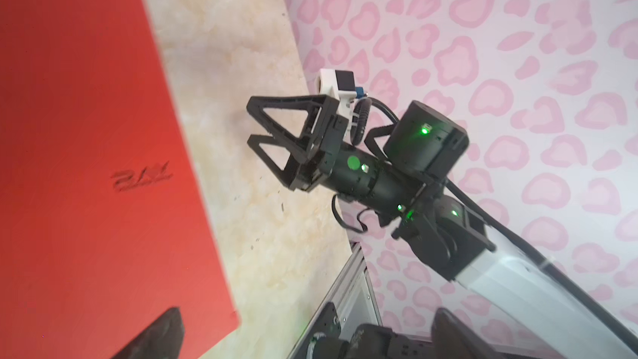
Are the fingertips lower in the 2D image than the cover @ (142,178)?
Yes.
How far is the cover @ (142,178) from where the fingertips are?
15.1 centimetres.
